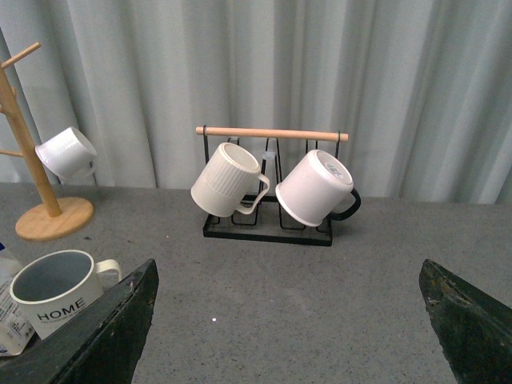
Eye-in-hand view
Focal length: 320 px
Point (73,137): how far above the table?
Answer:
162 mm
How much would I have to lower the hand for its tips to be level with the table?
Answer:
279 mm
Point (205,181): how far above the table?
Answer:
116 mm
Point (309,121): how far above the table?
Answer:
152 mm
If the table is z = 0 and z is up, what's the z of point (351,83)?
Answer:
229 mm
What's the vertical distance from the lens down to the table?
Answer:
349 mm
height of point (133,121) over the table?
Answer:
157 mm
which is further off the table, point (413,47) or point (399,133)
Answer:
point (413,47)
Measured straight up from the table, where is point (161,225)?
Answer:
0 mm
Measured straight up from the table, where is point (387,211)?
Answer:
0 mm
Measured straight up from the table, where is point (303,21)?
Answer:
331 mm
